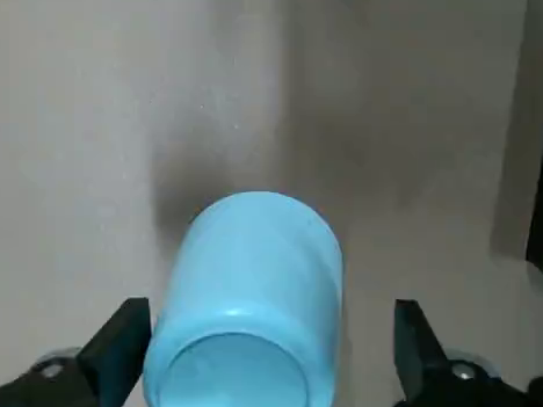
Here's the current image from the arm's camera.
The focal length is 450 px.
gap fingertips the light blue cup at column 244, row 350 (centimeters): 4
